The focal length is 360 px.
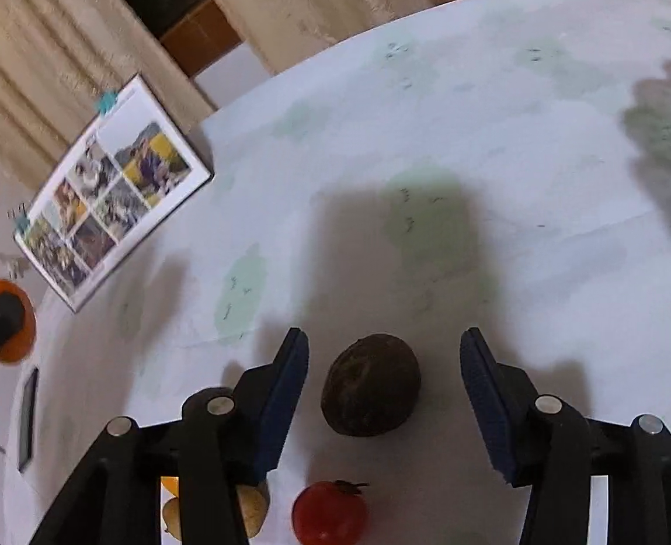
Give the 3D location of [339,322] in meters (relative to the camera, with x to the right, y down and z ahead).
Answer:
(0.001, 0.024, 0.169)

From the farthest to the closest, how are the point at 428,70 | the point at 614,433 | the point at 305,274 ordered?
1. the point at 428,70
2. the point at 305,274
3. the point at 614,433

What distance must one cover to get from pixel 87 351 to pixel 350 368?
1.137 feet

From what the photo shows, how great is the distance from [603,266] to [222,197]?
292mm

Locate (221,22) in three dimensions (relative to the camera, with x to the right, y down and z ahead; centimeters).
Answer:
(-23.5, -46.3, 53.6)

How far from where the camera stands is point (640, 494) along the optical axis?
0.040m

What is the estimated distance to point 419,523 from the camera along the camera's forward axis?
4.03 inches

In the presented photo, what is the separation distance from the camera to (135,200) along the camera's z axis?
1.144ft

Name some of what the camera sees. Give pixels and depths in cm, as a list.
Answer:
- dark fruit (371, 385): 12.2 cm
- tomato (330, 517): 10.0 cm

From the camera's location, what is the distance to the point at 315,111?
0.998ft

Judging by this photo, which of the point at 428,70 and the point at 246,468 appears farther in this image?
the point at 428,70

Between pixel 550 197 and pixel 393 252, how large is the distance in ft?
0.265

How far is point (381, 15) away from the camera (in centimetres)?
41.9

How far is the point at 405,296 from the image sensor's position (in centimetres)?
15.7

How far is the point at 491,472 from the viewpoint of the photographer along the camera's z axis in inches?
3.94

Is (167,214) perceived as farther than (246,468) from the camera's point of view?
Yes

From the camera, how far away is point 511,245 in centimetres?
14.0

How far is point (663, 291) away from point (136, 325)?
0.353 m
